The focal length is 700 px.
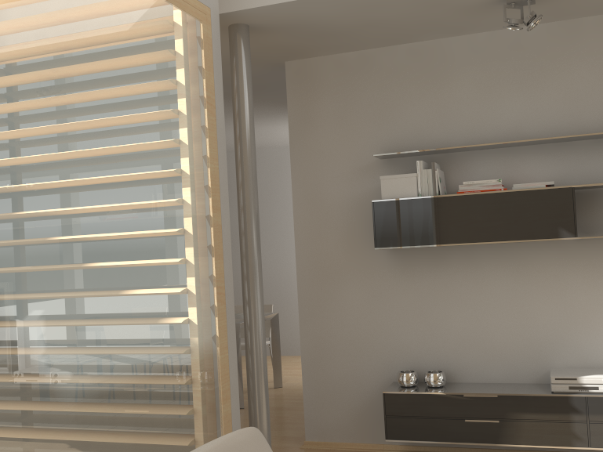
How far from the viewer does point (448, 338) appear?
4484 millimetres

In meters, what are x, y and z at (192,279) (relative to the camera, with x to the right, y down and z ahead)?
(-0.53, 0.26, 3.40)

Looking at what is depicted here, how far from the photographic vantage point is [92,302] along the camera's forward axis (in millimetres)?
2681

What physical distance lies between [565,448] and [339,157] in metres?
2.30

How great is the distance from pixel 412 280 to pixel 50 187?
2.68 metres

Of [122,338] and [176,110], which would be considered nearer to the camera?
[122,338]

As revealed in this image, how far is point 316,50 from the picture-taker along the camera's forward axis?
466 centimetres

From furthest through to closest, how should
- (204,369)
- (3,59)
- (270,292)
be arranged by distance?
(270,292), (204,369), (3,59)

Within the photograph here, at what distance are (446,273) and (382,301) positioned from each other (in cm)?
47

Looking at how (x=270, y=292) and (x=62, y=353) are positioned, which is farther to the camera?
(x=270, y=292)

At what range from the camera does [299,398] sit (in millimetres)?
6399

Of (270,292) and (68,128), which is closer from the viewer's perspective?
(68,128)

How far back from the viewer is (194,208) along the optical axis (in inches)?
136

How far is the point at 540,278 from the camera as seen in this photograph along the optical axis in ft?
14.1

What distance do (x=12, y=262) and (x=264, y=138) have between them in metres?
6.07

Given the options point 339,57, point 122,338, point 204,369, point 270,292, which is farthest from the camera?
point 270,292

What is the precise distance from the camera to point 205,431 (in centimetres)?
342

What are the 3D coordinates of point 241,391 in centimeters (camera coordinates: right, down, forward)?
(-53, 145, 612)

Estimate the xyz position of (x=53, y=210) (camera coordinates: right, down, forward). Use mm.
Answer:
(-884, -56, 2508)

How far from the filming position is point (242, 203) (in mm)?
4004

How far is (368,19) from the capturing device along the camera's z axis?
406cm

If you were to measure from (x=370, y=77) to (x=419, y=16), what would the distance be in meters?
0.70

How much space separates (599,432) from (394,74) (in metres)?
2.53
